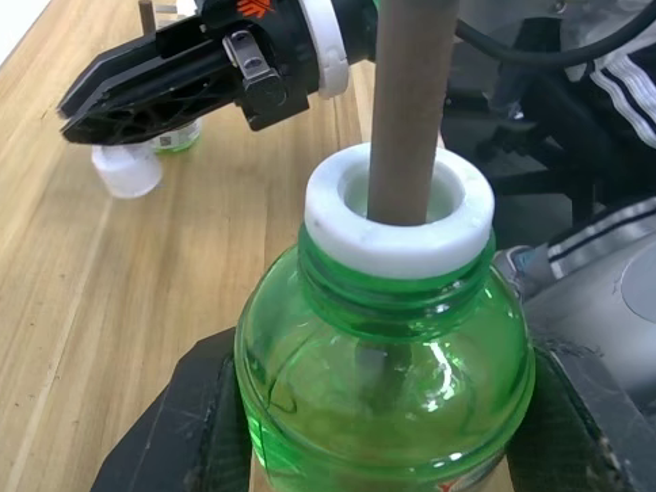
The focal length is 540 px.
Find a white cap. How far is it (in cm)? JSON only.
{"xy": [129, 170], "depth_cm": 23.4}
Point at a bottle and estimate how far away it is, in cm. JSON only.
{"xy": [385, 357], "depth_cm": 6.6}
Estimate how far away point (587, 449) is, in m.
0.063
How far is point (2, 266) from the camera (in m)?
0.217
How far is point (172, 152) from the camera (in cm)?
27.8
